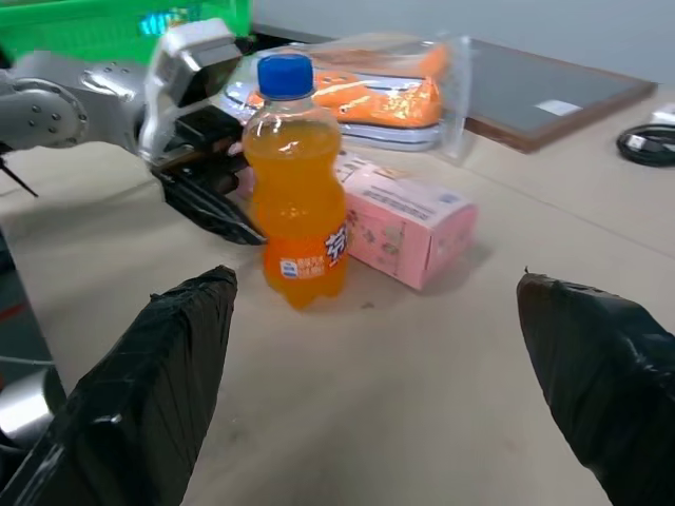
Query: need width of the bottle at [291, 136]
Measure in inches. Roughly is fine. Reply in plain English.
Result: From the image, the width of the bottle at [291, 136] is estimated at 2 in.
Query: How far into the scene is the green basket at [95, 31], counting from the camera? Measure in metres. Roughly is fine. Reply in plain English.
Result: In camera coordinates, the green basket at [95, 31] has a depth of 0.57 m.
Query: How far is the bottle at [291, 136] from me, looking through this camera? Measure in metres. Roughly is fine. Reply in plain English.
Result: In this image, the depth of the bottle at [291, 136] is roughly 0.22 m.
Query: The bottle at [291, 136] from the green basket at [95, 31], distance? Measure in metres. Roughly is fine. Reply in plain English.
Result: The direct distance between the bottle at [291, 136] and the green basket at [95, 31] works out to 0.53 m.
